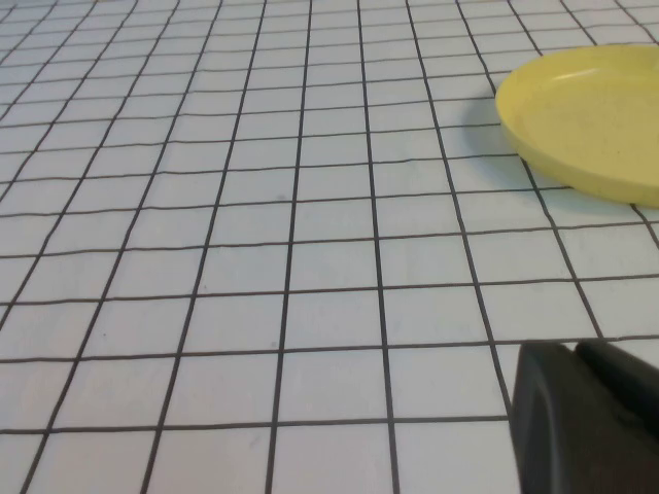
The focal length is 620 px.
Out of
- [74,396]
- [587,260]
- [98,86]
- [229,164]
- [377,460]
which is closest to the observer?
[377,460]

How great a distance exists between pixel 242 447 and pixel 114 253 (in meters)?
0.157

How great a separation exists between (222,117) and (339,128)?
9.2 centimetres

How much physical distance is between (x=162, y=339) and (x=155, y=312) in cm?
2.0

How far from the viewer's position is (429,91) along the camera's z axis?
1.581ft

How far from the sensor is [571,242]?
0.335 metres

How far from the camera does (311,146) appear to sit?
43.2 centimetres

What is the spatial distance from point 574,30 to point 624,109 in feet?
0.500

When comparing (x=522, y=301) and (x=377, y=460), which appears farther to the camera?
(x=522, y=301)

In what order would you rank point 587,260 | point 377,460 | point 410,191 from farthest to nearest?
point 410,191, point 587,260, point 377,460

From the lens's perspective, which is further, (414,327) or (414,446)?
(414,327)

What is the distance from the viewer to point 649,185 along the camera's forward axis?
1.099 feet

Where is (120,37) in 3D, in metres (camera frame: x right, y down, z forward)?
(-0.200, -0.219, 0.617)

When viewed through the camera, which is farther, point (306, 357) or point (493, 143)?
point (493, 143)

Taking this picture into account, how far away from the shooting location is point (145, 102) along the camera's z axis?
0.504m

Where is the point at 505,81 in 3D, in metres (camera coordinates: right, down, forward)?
(0.126, -0.127, 0.443)

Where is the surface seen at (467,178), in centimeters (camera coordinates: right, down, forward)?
(8.8, -5.1, 38.9)

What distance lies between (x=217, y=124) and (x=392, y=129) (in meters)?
0.131

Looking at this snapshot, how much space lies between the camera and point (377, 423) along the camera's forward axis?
10.15 inches

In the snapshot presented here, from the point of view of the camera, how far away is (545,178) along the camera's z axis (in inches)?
14.98

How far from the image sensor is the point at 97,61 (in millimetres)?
576

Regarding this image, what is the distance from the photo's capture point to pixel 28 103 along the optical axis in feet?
1.704

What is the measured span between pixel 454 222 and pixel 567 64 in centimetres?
19.7
